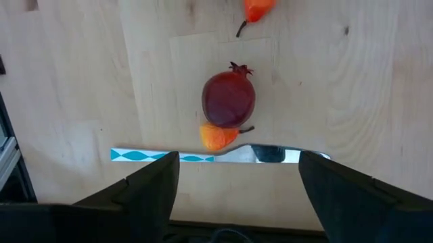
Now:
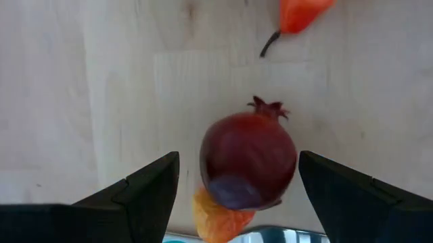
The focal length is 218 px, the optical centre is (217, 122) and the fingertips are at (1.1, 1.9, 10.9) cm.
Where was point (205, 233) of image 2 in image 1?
[207, 142]
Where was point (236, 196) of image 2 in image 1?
[222, 118]
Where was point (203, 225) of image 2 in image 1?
[206, 138]
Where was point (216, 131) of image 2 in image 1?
[210, 82]
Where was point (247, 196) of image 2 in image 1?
[227, 117]
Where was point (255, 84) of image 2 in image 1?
[234, 53]
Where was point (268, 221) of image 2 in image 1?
[247, 141]
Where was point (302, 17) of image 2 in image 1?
[257, 13]
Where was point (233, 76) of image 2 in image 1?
[220, 49]
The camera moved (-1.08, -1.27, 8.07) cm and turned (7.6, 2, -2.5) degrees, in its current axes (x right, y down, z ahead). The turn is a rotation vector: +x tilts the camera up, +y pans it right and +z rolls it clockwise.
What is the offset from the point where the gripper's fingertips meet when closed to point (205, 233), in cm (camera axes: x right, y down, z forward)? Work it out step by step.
Match in image 1: (207, 142)
Lens distortion: small
Without the rotation = (207, 142) rotated by (-7.6, -2, 2.5) degrees = (198, 171)
Shift in y = 171 - 233 = -62 px
Pixels from centre = 171 - 122 = 49 px
Depth = (focal length * move down - pixels from centre * move ahead) / shift = (218 * (-1.27) - 49 * 8.07) / (-62) = (-276.86 - 395.43) / (-62) = -672.29 / (-62) = 10.8 cm
Right of the camera = (x - centre x) * depth / focal length = (205 - 217) * 10.8 / 218 = -0.6 cm
Down from the camera = (y - centre y) * depth / focal length = (233 - 122) * 10.8 / 218 = 5.5 cm
From the fingertips = (right, down, depth) - fingertips = (-0.6, 5.5, 10.8) - (1.1, 1.9, 10.9) = (-1.7, 3.6, -0.1) cm
Would closing now pinch that exact spot? no
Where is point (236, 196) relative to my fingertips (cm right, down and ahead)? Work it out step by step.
Match in image 1: (222, 118)
Lens distortion: small
Without the rotation = (222, 118) rotated by (-7.6, -2, 2.5) degrees = (214, 147)
Shift in y = 147 - 196 = -49 px
Pixels from centre = 147 - 122 = 25 px
Depth = (focal length * move down - pixels from centre * move ahead) / shift = (218 * (-1.27) - 25 * 8.07) / (-49) = (-276.86 - 201.75) / (-49) = -478.61 / (-49) = 9.8 cm
Right of the camera = (x - centre x) * depth / focal length = (236 - 217) * 9.8 / 218 = 0.9 cm
Down from the camera = (y - centre y) * depth / focal length = (196 - 122) * 9.8 / 218 = 3.3 cm
From the fingertips = (right, down, depth) - fingertips = (0.9, 3.3, 9.8) - (1.1, 1.9, 10.9) = (-0.2, 1.4, -1.1) cm
Would closing now pinch that exact spot? yes
